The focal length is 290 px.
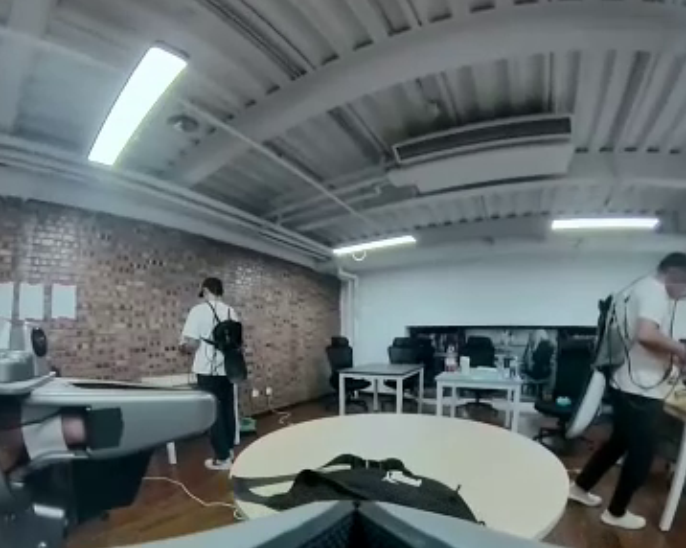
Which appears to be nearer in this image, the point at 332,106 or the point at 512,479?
the point at 512,479

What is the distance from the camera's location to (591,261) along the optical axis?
12.061 ft

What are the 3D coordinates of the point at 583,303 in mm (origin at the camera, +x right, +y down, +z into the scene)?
(3689, 240, 3694)

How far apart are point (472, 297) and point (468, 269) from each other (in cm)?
49.4

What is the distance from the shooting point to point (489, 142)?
2.195 m

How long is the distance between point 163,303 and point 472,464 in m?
3.282

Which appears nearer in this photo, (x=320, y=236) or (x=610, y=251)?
(x=610, y=251)

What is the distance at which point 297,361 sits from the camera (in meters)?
4.626

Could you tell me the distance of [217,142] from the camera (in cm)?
251.8

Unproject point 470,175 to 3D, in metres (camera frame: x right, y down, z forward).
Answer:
(1.188, -0.990, 2.702)

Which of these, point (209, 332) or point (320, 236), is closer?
point (209, 332)

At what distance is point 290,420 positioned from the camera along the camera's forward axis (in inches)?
143.14

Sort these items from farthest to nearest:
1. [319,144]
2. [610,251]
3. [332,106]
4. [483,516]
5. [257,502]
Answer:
[610,251], [319,144], [332,106], [257,502], [483,516]

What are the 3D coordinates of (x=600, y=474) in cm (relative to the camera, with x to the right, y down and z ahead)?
(175.1, 120.9, 119.6)

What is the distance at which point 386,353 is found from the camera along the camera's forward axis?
5.273 m

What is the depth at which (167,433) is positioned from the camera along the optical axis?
0.127 meters

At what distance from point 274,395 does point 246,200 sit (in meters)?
2.813

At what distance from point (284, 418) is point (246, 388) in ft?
2.340

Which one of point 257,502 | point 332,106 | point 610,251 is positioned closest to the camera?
point 257,502

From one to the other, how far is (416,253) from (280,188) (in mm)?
2295

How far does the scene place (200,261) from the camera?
11.219ft

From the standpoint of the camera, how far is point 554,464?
0.580 meters

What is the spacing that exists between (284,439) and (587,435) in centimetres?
361.4
